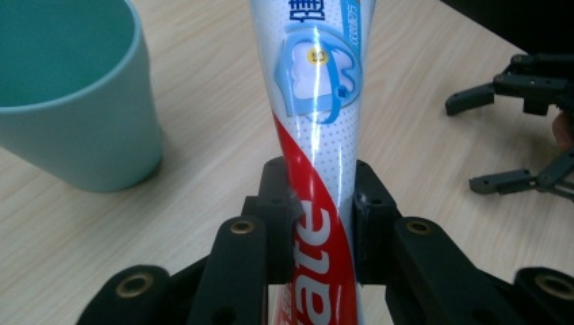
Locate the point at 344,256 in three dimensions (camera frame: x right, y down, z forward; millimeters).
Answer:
(16, 26, 82)

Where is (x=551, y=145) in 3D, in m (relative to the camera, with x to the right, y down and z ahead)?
(0.267, -0.017, 0.295)

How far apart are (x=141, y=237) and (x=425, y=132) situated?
0.25m

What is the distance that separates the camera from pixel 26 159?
5.60 inches

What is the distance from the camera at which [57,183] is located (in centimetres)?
19.3

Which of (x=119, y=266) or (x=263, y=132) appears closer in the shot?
(x=119, y=266)

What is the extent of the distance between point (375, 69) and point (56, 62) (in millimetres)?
264

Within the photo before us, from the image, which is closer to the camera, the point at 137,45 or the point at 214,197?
the point at 137,45

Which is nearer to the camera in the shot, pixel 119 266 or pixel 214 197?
pixel 119 266

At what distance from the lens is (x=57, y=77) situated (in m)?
0.18

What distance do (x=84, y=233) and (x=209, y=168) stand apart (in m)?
0.09

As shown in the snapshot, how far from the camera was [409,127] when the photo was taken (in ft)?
0.89

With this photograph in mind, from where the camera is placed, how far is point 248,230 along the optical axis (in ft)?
0.23

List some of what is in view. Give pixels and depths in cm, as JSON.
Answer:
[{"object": "teal mug", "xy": [68, 102], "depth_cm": 10.9}]

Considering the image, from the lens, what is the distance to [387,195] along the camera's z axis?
8.2cm

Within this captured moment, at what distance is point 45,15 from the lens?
0.16 m

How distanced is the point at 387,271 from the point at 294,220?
0.03 metres

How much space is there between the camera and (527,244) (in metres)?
0.23
